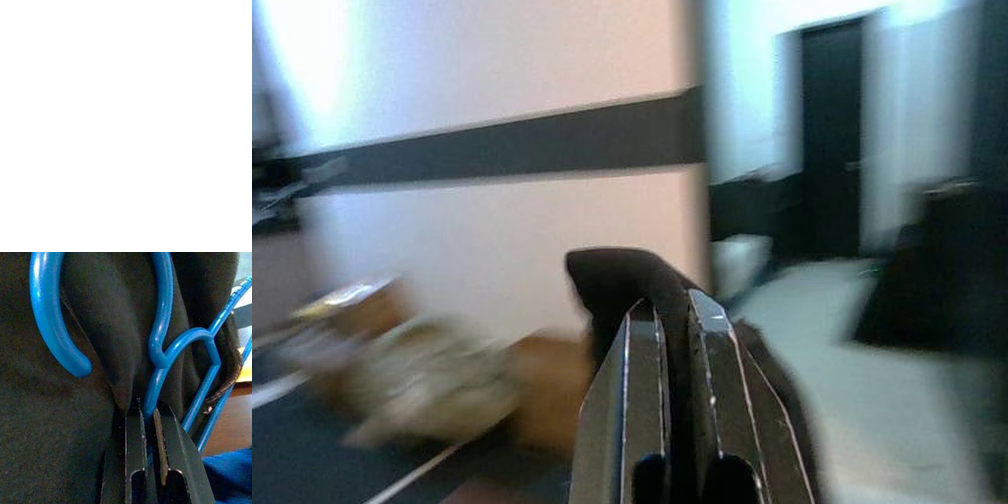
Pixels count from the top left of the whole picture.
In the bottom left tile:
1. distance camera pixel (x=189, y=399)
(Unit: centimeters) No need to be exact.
13cm.
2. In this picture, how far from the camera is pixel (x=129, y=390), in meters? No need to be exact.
0.09m.
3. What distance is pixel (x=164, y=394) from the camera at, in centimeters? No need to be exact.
10cm.
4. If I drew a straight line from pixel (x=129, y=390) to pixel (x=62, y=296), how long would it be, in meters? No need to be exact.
0.05m.
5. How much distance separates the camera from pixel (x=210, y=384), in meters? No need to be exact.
0.14m.
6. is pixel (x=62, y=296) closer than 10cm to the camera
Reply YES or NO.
YES.
